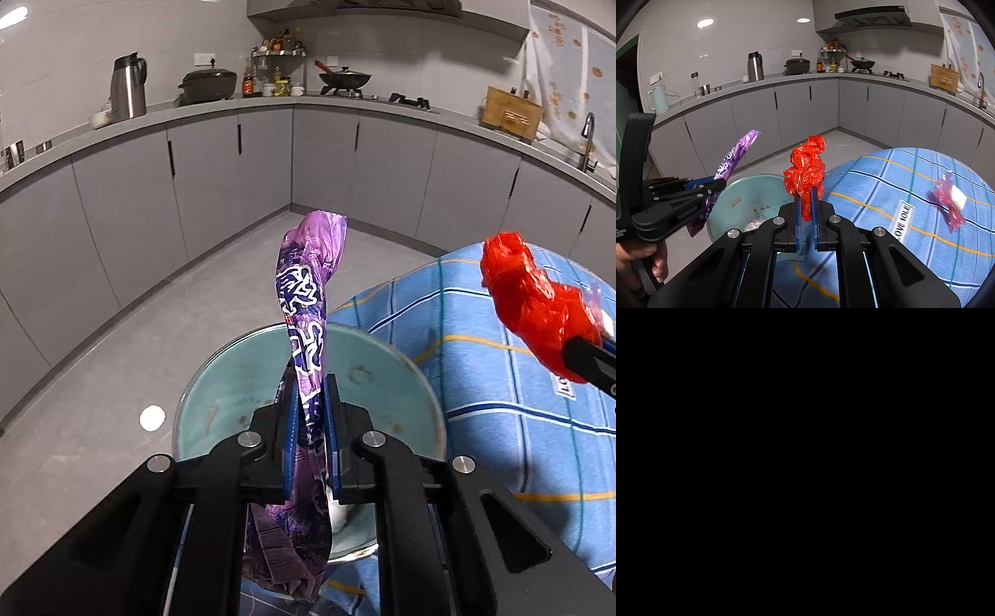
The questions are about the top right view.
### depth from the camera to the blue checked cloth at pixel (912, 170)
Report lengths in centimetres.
29.0cm

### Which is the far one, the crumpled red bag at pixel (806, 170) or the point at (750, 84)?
the point at (750, 84)

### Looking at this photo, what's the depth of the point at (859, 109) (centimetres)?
152.1cm

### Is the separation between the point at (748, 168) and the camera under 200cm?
yes

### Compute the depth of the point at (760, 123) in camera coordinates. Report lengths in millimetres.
1218mm

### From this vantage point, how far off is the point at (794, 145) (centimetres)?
159.2cm

